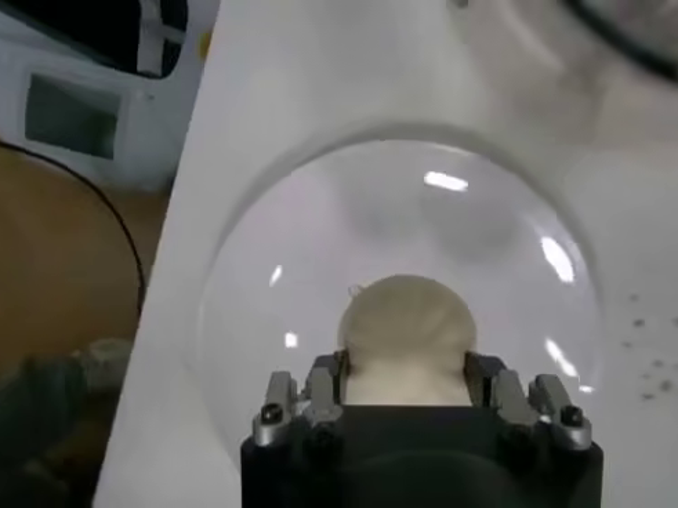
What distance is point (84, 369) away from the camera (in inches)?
43.97

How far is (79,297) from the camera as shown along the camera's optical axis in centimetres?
118.4

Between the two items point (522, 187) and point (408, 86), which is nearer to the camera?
point (522, 187)

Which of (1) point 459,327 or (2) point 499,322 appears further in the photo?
(2) point 499,322

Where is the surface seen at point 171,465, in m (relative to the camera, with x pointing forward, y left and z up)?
(0.378, 0.133, -0.170)

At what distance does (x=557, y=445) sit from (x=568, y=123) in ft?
0.986

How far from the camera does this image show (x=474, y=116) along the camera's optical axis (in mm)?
366

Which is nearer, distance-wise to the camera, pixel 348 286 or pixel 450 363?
pixel 450 363

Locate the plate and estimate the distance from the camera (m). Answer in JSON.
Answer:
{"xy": [269, 261], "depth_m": 0.360}

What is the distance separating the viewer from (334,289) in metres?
0.367

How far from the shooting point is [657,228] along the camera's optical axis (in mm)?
360

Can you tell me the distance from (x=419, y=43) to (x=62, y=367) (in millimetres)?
1049

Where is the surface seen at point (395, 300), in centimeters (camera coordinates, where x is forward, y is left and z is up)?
(23.6, -3.0, -2.4)

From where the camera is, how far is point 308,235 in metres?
0.361

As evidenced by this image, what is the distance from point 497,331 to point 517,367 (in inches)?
1.33

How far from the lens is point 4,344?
1199 millimetres

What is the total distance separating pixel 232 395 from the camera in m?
0.360

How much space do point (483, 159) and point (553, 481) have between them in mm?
253
